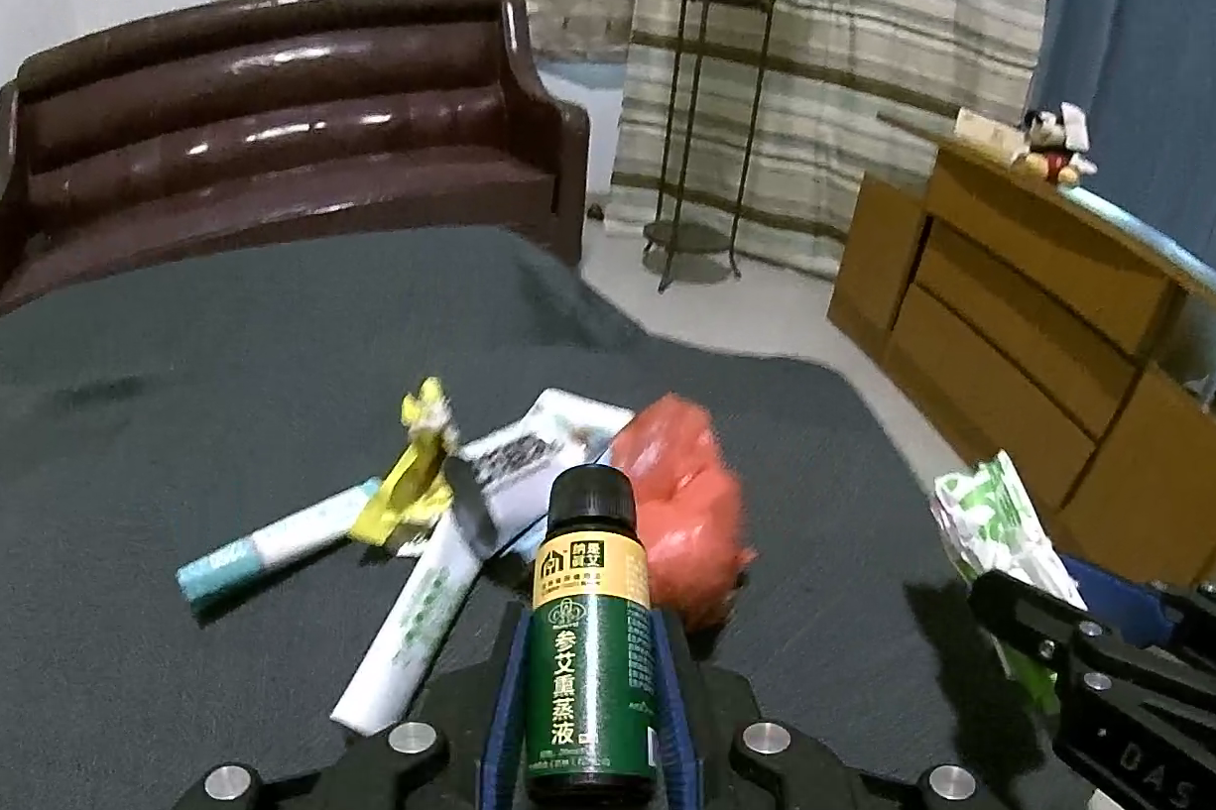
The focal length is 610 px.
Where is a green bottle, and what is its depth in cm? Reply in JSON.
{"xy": [590, 666], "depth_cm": 10.1}
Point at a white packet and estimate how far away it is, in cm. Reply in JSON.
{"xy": [534, 468], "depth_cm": 21.0}
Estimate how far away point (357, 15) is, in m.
1.45
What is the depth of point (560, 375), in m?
0.30
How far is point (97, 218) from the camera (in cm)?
126.6
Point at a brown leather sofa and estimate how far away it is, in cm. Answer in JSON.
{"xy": [276, 151], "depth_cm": 148.6}
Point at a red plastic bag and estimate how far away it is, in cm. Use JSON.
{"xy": [687, 518], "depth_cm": 17.6}
